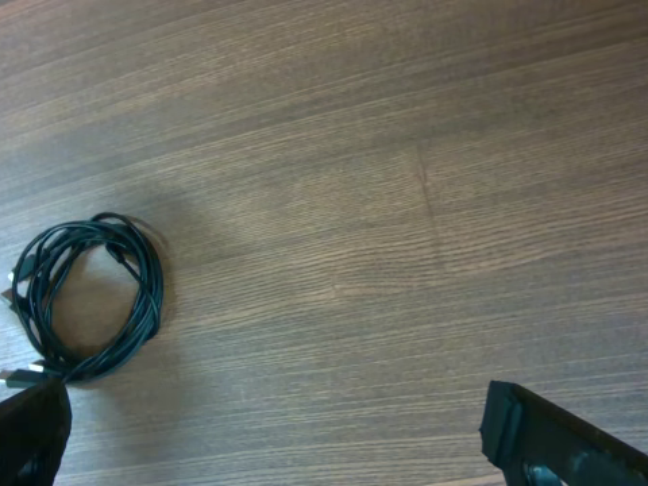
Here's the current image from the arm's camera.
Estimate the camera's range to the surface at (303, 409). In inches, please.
11.5 in
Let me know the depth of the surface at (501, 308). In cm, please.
29.3 cm
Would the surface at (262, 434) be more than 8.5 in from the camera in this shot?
yes
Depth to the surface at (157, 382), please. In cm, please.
30.9 cm
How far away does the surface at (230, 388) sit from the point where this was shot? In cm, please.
30.2 cm
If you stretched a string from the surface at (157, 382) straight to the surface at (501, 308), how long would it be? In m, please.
0.243 m
